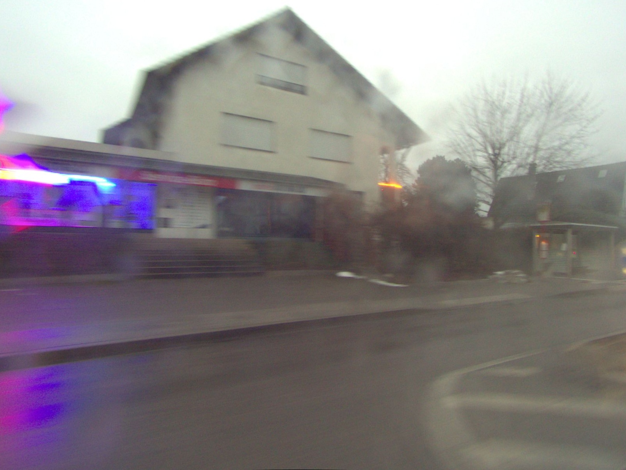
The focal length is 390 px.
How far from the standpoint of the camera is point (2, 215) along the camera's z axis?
12702mm

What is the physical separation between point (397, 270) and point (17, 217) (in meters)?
13.9

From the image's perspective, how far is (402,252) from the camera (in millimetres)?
16339

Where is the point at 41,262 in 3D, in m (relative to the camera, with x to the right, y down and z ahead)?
(-7.68, 0.74, 10.68)

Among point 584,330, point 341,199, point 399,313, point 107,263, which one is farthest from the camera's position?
point 341,199

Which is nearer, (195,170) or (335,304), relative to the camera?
(335,304)

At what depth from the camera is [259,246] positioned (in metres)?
15.0

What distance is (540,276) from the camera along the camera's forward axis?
16312 millimetres

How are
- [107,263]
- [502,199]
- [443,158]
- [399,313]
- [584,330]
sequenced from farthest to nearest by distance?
[443,158] → [502,199] → [107,263] → [399,313] → [584,330]

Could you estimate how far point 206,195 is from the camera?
615 inches

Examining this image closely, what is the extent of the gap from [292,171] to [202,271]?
6761mm

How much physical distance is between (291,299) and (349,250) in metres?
7.31

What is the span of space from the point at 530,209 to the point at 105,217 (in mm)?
16891

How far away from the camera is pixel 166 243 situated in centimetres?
1362

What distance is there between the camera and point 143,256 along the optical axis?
12.7 metres

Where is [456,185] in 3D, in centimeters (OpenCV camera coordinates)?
(912, -301, 2483)

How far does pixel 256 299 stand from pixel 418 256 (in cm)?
913

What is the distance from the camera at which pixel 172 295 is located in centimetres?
972

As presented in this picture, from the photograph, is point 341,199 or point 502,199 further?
point 502,199

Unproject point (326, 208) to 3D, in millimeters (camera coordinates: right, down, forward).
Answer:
(589, -1110, 16972)

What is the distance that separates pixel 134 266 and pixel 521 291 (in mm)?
12416

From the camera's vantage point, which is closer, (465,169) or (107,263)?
(107,263)

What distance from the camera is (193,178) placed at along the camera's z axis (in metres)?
14.1
